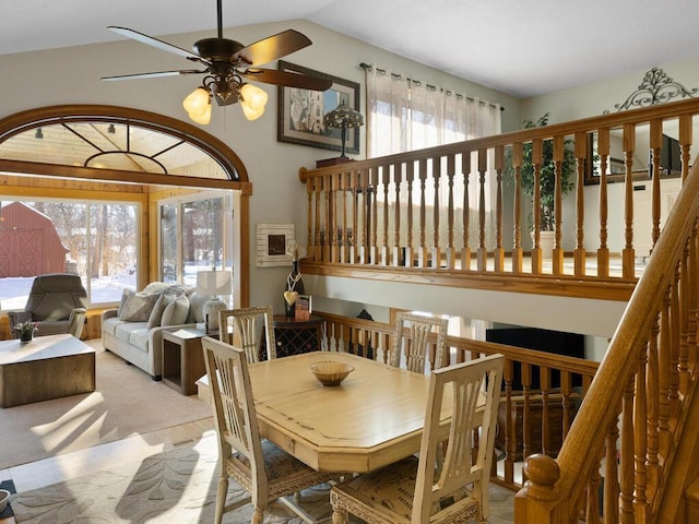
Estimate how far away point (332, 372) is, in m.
2.633
